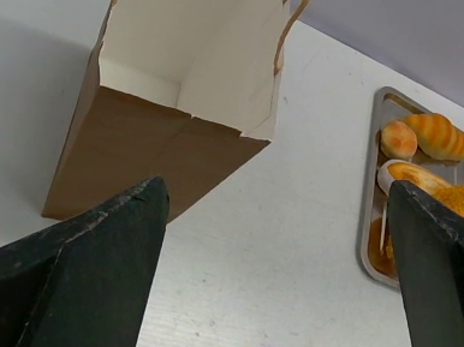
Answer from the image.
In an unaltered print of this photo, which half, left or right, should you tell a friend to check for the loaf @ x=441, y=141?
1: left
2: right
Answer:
2
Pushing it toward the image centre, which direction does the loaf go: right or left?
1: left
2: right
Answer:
1
